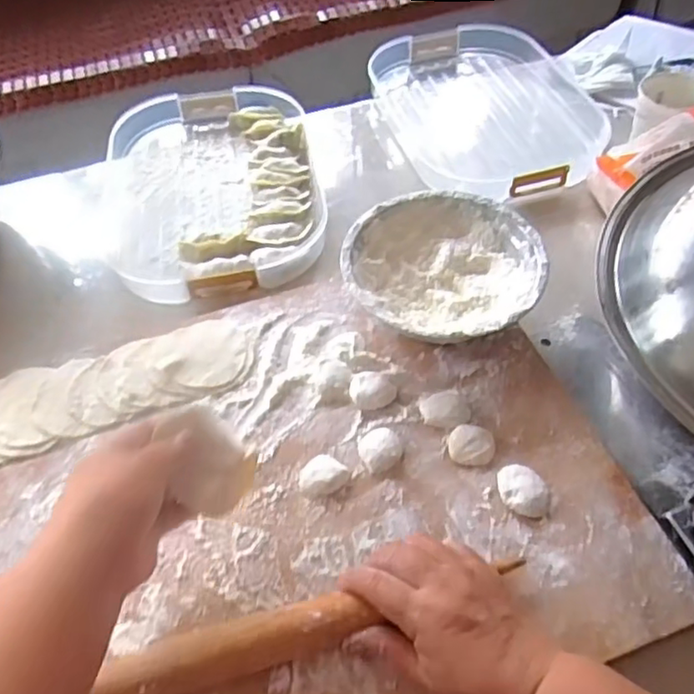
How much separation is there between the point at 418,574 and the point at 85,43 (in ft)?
3.445

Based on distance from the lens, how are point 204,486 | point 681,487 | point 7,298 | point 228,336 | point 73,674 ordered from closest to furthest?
1. point 73,674
2. point 204,486
3. point 681,487
4. point 228,336
5. point 7,298

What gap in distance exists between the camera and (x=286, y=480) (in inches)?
17.95

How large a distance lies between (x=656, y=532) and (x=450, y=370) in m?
0.184

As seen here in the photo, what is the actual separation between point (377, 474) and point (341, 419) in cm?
5.4

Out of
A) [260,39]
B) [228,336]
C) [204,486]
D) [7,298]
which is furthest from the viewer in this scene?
[260,39]

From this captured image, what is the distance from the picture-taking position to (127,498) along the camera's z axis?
13.21 inches

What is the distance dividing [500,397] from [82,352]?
34.9 centimetres

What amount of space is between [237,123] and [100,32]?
52.2cm

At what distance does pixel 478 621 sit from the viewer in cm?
34.6

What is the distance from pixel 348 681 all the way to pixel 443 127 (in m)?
0.615

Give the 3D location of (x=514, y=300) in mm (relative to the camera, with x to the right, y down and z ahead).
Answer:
(135, -38, 504)

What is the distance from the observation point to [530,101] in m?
0.760

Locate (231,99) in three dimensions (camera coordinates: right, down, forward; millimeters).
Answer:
(-138, -296, 752)

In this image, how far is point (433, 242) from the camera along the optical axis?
1.825 ft

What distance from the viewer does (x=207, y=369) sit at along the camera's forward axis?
1.684 feet

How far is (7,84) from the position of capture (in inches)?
37.89

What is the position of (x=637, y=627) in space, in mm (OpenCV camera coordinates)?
(178, 172, 386)

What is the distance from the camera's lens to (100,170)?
70.7cm

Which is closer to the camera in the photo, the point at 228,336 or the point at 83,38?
the point at 228,336

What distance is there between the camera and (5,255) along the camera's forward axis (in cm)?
61.9

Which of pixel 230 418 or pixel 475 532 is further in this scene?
pixel 230 418
